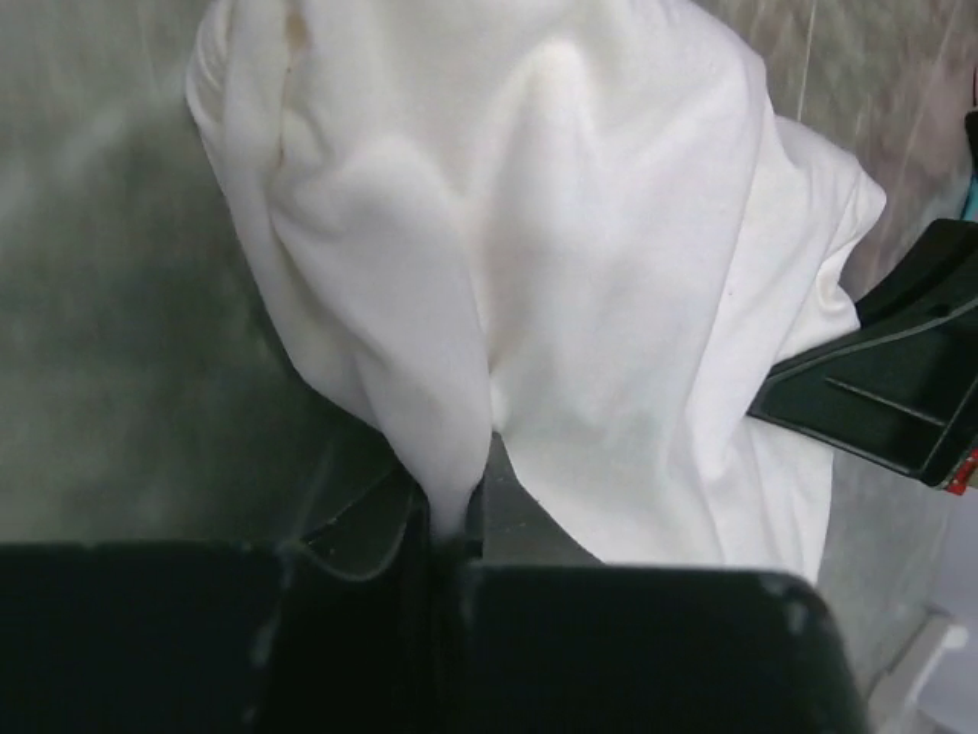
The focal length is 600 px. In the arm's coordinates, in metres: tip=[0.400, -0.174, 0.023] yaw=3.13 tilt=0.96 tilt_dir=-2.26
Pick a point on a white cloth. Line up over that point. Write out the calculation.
White cloth: pixel (541, 222)
Going straight down, the gripper lands at: (436, 431)
Error right in the image ≈ 0.005 m
Error up in the image ≈ 0.053 m
Image right, in the arm's axes = (cos(yaw), sin(yaw)) = (cos(3.13), sin(3.13)) = (-1.000, 0.012)
Image up, in the arm's axes = (-sin(yaw), cos(yaw)) = (-0.012, -1.000)
Move = error right × image right + error up × image up = 0.005 × (-1.000, 0.012) + 0.053 × (-0.012, -1.000) = (-0.006, -0.053) m
Goal = tip + move = (0.400, -0.174) + (-0.006, -0.053) = (0.394, -0.227) m
Length of the move = √((-0.006)² + (-0.053)²) = 0.053 m
Lined up before the move (within 0.02 m)? 0.053 ≥ 0.02, so no
